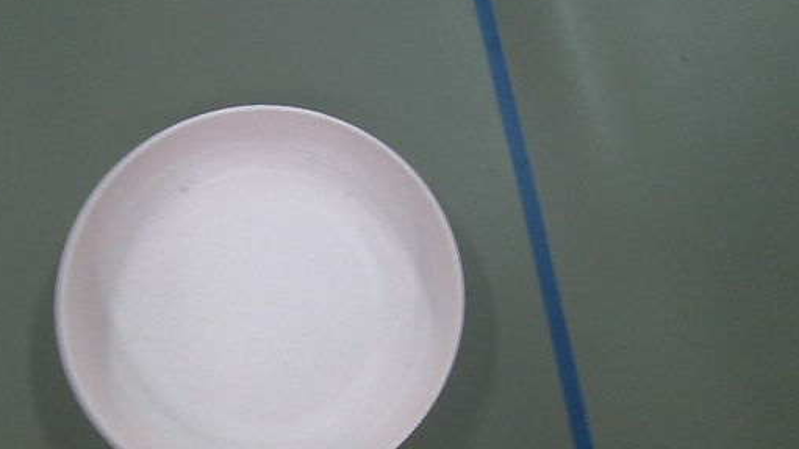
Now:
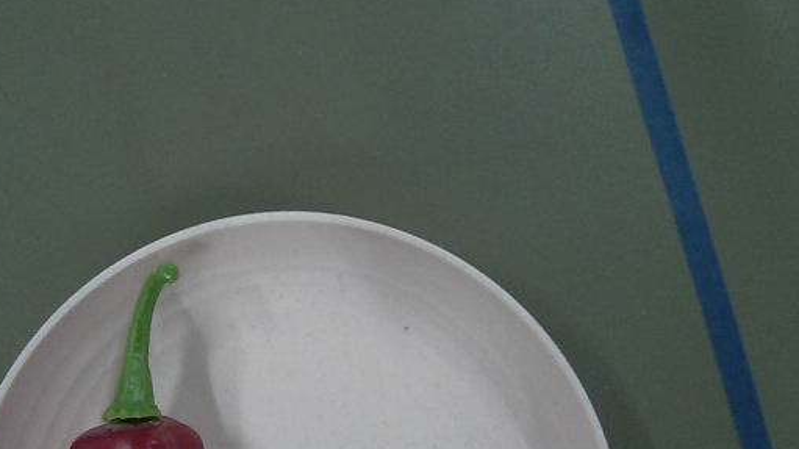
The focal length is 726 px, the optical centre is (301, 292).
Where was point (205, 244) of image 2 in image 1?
[233, 123]
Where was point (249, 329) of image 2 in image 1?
[252, 184]
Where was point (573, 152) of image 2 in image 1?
[454, 110]
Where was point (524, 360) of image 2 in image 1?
[415, 209]
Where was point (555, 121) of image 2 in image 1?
[445, 92]
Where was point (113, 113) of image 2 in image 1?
[179, 52]
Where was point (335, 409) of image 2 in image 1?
[300, 236]
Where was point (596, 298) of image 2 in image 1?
[461, 193]
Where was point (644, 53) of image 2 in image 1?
[499, 62]
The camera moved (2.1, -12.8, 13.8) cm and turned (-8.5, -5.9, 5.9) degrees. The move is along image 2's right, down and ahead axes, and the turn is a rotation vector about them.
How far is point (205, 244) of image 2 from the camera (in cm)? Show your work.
Match in image 1: (233, 123)
Lens distortion: small
With the camera's turn undone = (233, 123) rotated by (8.5, 5.9, -5.9) degrees = (283, 10)
Shift in y = 10 - 244 = -234 px
Pixels from centre = 10 - 292 = -282 px
Depth = (focal length * move down - pixels from centre * move ahead) / shift = (726 * (-12.8) - (-282) * 13.8) / (-234) = (-9292.8 - (-3891.6)) / (-234) = -5401.2 / (-234) = 23.1 cm
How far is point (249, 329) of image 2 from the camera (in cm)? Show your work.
Match in image 1: (252, 184)
Lens distortion: small
With the camera's turn undone = (252, 184) rotated by (8.5, 5.9, -5.9) degrees = (310, 73)
Shift in y = 73 - 329 = -256 px
Pixels from centre = 73 - 292 = -219 px
Depth = (focal length * move down - pixels from centre * move ahead) / shift = (726 * (-12.8) - (-219) * 13.8) / (-256) = (-9292.8 - (-3022.2)) / (-256) = -6270.6 / (-256) = 24.5 cm
